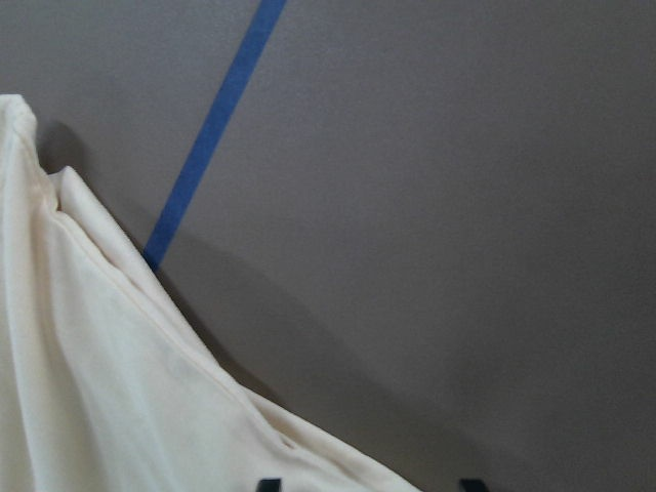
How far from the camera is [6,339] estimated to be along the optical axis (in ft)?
0.68

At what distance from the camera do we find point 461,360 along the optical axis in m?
0.17

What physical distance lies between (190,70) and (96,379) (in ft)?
0.44

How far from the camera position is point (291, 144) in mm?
184

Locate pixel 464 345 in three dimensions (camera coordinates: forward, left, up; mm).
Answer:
(166, -47, -35)

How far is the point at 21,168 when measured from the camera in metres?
0.20

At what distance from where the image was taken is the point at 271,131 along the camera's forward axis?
0.612ft

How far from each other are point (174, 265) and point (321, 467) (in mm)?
100

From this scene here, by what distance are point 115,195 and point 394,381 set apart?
5.65 inches

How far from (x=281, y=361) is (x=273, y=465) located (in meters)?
0.04

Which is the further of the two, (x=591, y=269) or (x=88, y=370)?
(x=88, y=370)

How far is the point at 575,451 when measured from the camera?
15.6 centimetres

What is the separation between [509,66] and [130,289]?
16.4 cm

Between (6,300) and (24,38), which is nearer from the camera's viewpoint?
(6,300)

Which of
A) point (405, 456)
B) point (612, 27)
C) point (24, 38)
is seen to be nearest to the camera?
point (612, 27)

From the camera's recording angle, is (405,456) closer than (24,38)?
Yes

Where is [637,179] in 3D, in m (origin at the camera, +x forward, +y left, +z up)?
(0.150, -0.098, 0.020)

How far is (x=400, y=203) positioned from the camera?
172mm

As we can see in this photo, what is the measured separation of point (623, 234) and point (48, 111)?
0.24m

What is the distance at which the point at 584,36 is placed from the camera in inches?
6.05

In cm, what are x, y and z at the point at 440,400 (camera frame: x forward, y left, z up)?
(16.8, -3.9, -5.5)

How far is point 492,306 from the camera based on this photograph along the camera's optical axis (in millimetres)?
163

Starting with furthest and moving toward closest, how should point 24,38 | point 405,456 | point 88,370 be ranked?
point 24,38 → point 88,370 → point 405,456
